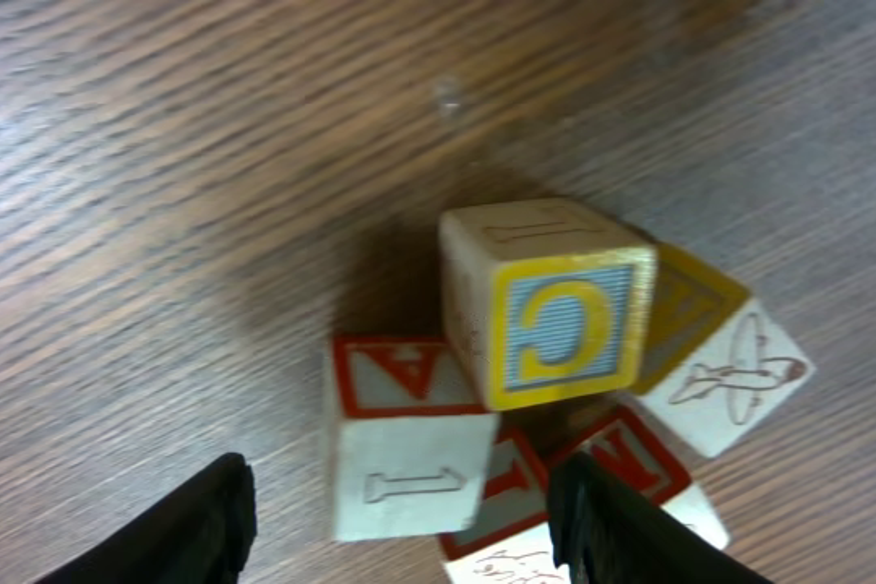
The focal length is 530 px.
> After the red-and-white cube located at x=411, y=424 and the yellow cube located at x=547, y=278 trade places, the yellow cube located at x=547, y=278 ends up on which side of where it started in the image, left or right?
left
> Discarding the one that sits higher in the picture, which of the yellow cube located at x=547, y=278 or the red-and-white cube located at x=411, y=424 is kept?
the red-and-white cube
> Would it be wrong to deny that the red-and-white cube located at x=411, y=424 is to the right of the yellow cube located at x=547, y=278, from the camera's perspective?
no
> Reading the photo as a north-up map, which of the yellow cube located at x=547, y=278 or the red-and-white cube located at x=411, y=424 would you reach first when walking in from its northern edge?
the yellow cube
